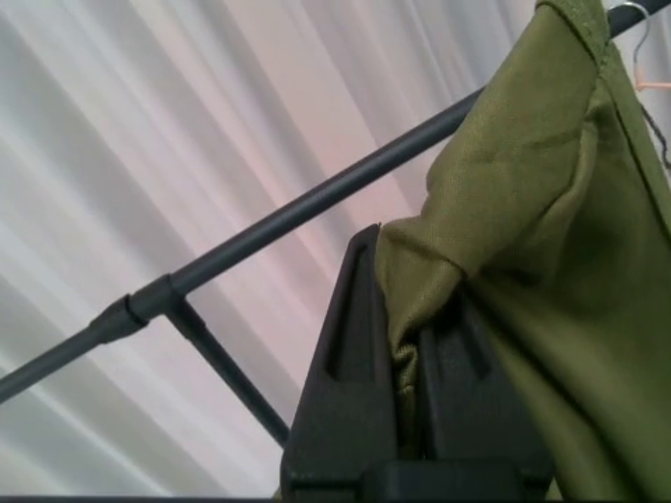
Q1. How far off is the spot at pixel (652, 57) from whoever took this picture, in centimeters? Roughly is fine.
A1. Roughly 115cm

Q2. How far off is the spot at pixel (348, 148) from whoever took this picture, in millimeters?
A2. Roughly 1100mm

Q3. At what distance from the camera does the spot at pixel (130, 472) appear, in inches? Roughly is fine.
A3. Roughly 50in

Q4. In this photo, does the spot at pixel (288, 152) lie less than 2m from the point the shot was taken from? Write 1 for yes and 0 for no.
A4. 1

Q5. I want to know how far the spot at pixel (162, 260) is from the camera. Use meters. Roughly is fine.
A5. Roughly 1.11m

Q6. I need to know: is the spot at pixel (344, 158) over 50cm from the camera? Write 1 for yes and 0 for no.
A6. 1

